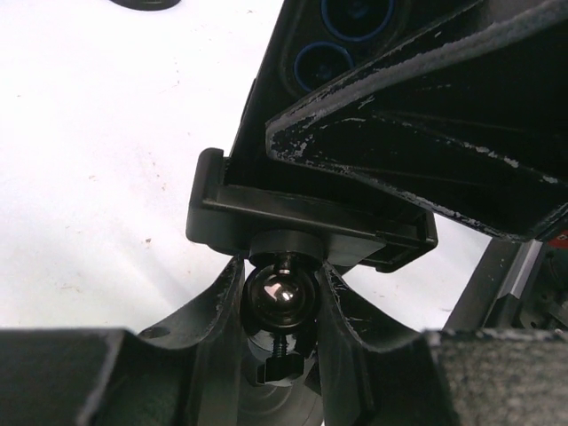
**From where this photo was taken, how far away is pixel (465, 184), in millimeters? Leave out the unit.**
99

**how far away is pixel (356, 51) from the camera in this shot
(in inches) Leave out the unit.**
3.5

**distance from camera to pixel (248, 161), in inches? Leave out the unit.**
5.0

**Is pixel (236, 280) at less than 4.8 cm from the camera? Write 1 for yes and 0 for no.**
0

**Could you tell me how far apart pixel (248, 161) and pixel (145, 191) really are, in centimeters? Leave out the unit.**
24.0

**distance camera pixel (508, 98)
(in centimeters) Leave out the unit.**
8.0

